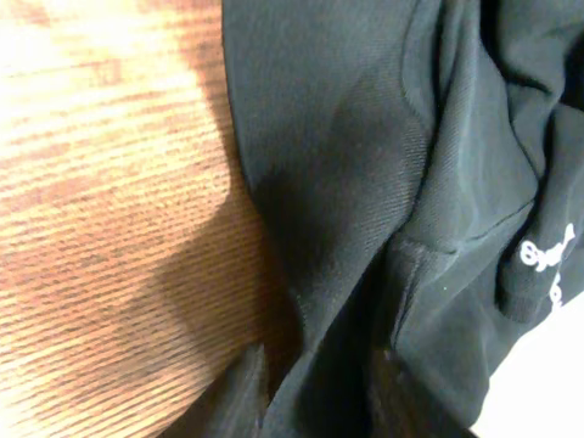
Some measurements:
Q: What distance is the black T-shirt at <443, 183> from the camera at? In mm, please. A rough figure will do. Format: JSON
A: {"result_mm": 120}
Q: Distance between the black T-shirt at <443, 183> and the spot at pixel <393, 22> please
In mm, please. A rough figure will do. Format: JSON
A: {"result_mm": 54}
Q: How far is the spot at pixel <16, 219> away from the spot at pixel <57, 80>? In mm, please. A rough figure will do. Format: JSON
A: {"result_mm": 33}
